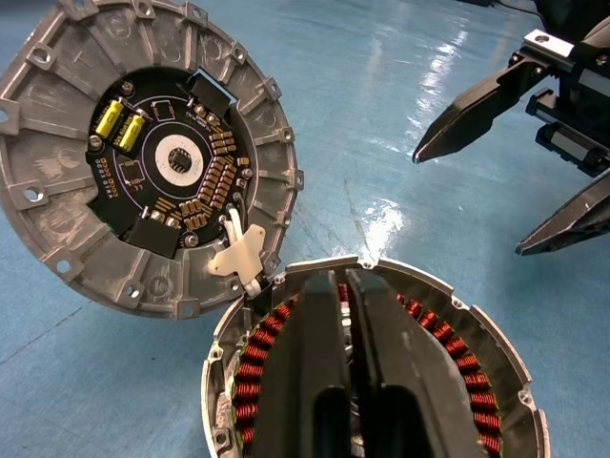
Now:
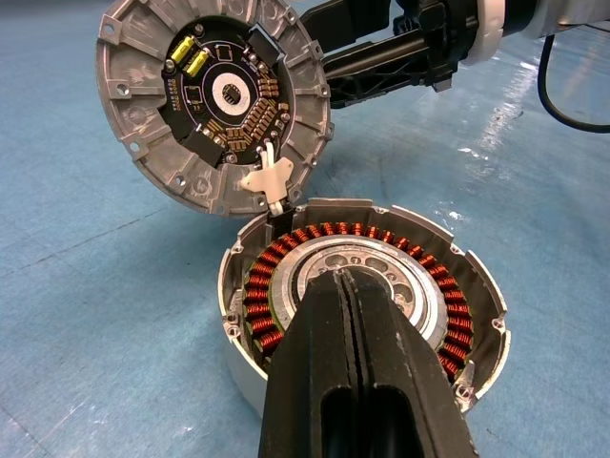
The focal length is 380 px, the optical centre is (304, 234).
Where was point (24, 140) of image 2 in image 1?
out of view
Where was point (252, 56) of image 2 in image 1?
[198, 108]
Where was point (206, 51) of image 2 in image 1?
[140, 113]
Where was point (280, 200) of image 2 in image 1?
[256, 277]
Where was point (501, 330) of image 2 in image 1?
[531, 407]
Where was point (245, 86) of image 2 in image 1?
[195, 146]
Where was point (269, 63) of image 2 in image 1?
[219, 113]
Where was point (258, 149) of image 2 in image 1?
[221, 219]
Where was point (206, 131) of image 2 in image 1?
[155, 214]
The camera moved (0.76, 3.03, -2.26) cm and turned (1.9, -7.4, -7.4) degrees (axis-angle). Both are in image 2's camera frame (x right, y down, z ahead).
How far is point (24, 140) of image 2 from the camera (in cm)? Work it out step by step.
In image 1: out of view, so can't triangulate
Estimated depth ≈ 21.1 cm
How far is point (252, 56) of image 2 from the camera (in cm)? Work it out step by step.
In image 1: (198, 108)
Lens distortion: small
With the camera's turn undone = (198, 108) rotated by (-1.9, 7.4, 7.4) degrees = (266, 116)
Disparity in y = 116 − 56 = 60 px
Pixels from centre = 116 − 234 = -118 px
Depth = (focal length × move down − pixels from centre × move ahead) / disparity = (380 × 3.03 − (-118) × (-2.26)) / 60 = (1151.4 − 266.68) / 60 = 884.72 / 60 = 14.7 cm
